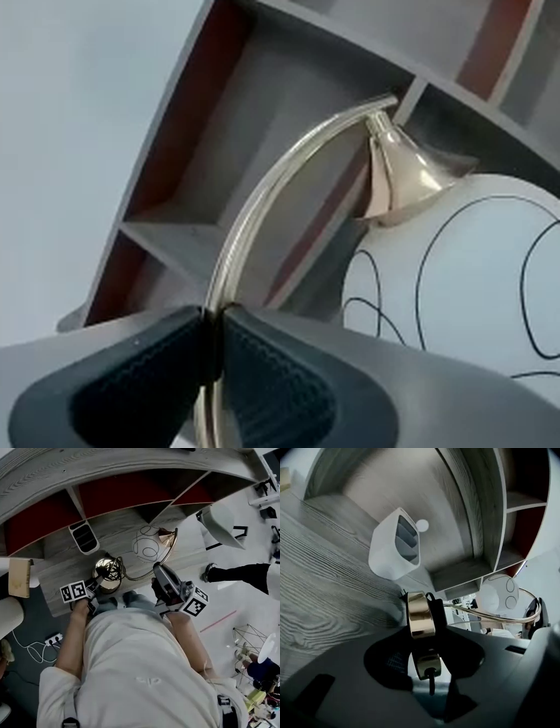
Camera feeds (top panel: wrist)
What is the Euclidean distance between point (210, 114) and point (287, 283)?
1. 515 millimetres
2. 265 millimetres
2
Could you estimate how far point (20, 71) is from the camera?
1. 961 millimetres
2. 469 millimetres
2
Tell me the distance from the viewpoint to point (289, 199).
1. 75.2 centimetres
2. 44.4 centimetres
2
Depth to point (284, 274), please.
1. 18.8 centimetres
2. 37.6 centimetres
2
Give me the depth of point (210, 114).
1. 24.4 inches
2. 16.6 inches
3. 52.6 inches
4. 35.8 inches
2
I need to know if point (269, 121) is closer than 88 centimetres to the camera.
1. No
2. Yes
2
